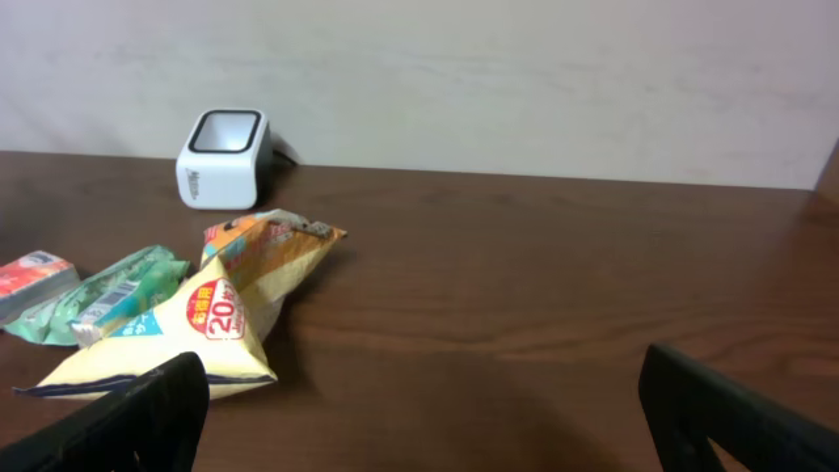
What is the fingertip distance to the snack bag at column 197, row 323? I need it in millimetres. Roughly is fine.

179 mm.

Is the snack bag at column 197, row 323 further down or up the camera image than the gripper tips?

Up.

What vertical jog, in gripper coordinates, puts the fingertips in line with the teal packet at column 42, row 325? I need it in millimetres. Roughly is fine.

Down by 108 mm.

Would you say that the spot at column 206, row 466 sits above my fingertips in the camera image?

No.

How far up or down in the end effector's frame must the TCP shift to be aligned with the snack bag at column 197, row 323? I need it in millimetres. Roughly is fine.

Down by 68 mm.

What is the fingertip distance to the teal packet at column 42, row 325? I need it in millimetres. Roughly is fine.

327 mm.

